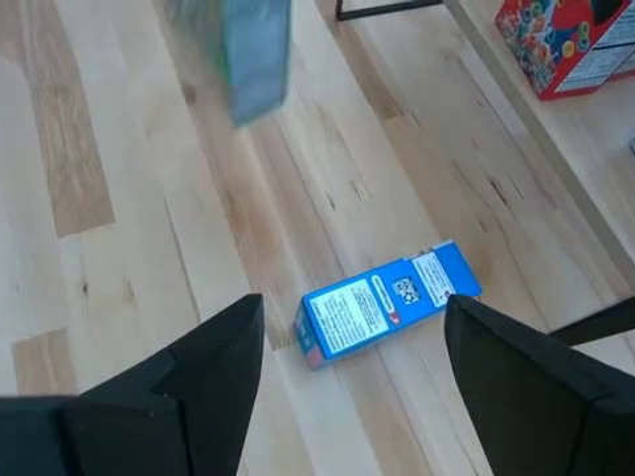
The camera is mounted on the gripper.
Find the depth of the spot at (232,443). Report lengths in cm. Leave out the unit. 7.9
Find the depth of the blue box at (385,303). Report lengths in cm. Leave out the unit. 28.3
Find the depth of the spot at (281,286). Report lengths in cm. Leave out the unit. 35.5
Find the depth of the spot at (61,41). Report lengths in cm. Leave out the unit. 43.0
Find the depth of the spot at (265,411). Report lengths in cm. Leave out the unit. 31.5
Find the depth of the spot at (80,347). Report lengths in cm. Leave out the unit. 31.7
